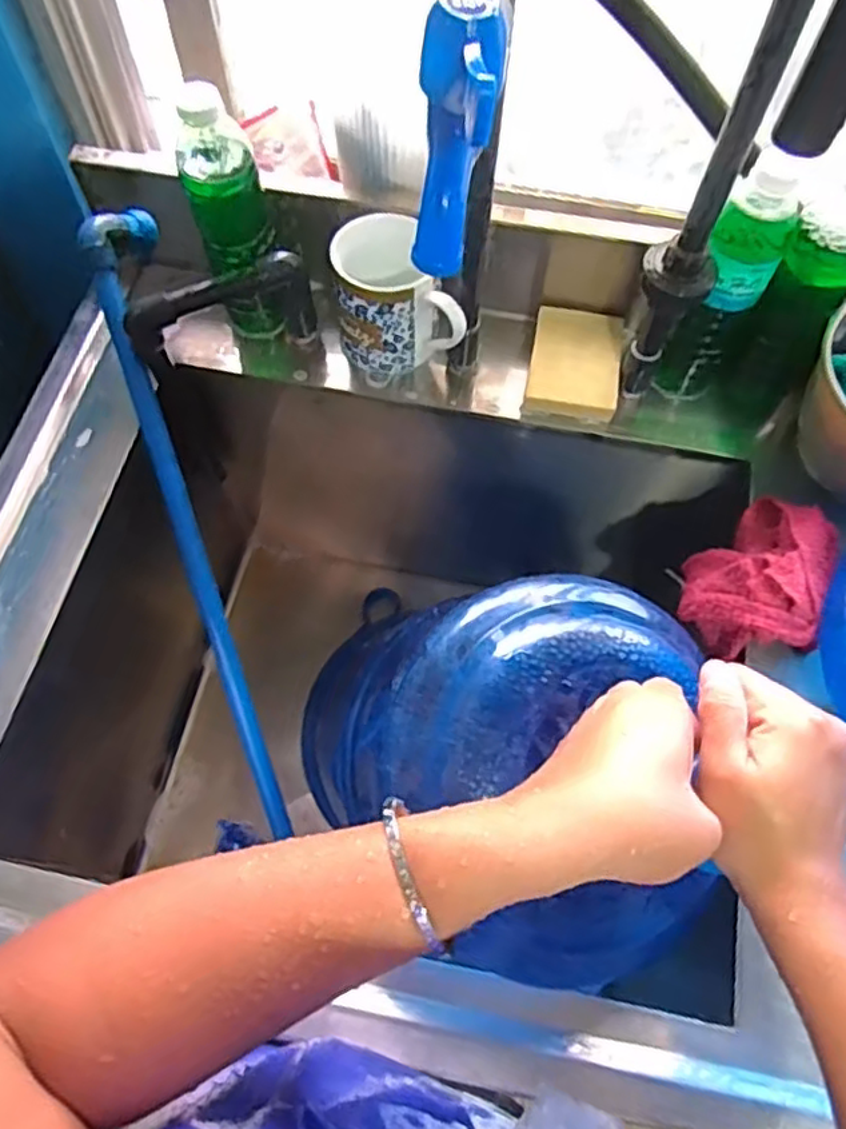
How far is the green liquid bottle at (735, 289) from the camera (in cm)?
58.5
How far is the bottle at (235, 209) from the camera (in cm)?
61.6
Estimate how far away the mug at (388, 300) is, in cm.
65.1
